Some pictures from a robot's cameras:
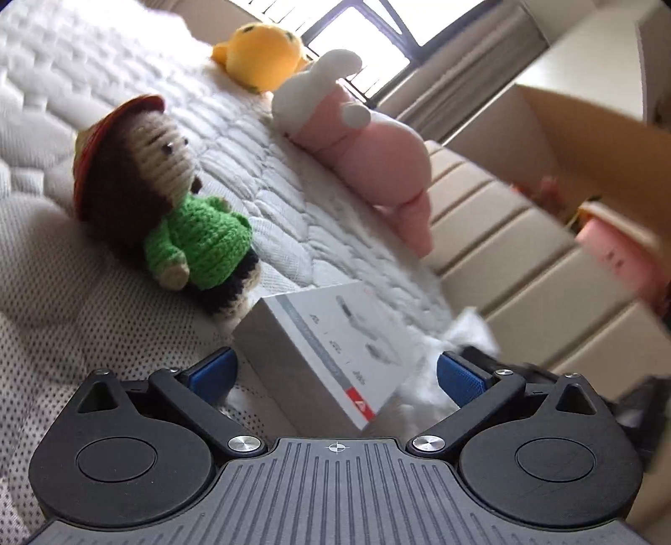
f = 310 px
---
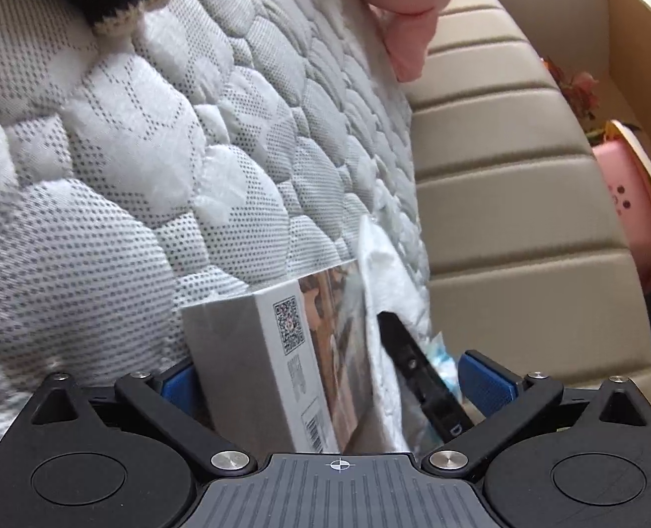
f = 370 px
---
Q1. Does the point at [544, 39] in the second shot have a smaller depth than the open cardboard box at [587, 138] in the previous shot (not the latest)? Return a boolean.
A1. false

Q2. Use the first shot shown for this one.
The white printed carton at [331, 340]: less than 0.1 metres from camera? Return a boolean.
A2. false

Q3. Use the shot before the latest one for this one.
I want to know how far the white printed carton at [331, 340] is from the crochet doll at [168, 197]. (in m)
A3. 0.107 metres

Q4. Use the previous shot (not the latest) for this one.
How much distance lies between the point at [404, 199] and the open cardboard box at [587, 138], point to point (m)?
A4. 0.997 metres

